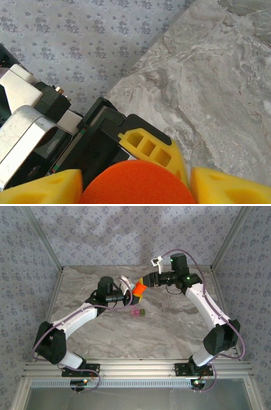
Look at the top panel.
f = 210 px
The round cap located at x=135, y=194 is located 16 mm from the end effector's fingertips.
